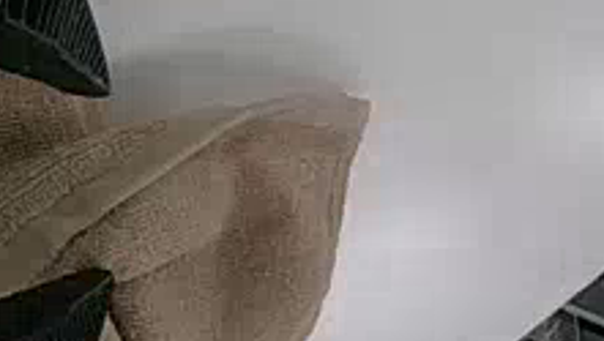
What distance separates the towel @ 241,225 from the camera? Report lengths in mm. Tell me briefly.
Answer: About 268 mm.
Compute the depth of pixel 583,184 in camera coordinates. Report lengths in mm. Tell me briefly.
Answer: Roughly 436 mm.
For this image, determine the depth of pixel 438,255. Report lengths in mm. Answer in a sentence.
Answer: Pixel 438,255 sits about 363 mm away.
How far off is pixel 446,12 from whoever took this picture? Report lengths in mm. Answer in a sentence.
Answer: The depth is 329 mm.
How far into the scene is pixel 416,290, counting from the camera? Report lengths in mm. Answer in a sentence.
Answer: The camera is 358 mm from pixel 416,290.
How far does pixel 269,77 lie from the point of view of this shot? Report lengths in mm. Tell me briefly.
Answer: About 277 mm from the camera.
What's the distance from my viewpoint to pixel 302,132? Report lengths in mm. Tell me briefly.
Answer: Looks like 270 mm.
